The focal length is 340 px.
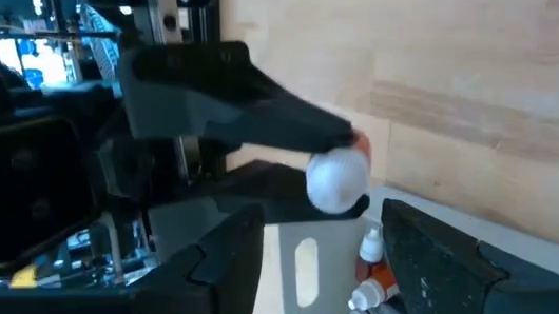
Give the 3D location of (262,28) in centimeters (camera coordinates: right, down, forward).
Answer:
(-1.8, -13.5, 35.7)

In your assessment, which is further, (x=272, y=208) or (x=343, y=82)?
(x=343, y=82)

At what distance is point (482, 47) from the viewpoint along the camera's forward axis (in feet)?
0.57

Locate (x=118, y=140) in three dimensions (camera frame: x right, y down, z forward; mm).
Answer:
(-61, -6, 132)

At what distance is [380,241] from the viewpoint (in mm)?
243

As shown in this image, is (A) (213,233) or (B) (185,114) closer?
(A) (213,233)

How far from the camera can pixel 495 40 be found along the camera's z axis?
16.6 centimetres

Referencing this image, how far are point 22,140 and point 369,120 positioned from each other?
0.673ft

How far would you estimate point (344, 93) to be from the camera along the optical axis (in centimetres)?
26.9

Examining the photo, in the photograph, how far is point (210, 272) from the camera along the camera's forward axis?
0.06 meters

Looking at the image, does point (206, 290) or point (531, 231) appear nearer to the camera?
point (206, 290)

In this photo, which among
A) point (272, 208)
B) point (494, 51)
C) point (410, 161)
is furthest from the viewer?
point (410, 161)

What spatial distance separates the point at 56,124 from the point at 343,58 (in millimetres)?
200

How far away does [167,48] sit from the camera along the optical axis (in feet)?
0.39

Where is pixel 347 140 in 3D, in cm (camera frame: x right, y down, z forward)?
(1.9, -0.5, 9.5)

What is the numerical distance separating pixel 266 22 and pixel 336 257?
0.24m

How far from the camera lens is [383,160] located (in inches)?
9.75

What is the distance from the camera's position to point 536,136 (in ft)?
0.52

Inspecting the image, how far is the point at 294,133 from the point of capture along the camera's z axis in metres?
0.10

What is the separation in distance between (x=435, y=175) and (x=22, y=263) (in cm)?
21.0

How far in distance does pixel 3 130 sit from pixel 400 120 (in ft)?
0.68

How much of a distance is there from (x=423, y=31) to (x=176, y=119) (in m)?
0.16

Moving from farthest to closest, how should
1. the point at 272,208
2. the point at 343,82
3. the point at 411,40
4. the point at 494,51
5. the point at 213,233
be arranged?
the point at 343,82 → the point at 411,40 → the point at 494,51 → the point at 272,208 → the point at 213,233
